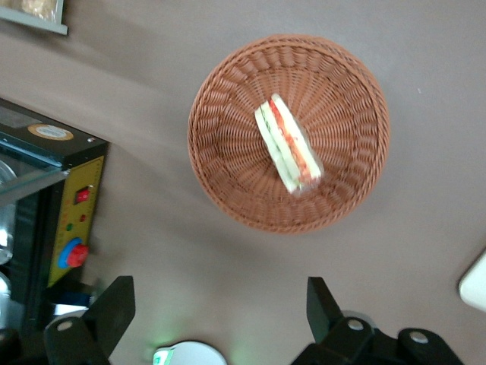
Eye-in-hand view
how wide would u say the round reddish-brown wicker basket at column 331, row 93 is
Answer in cm. Just the number.

28.9

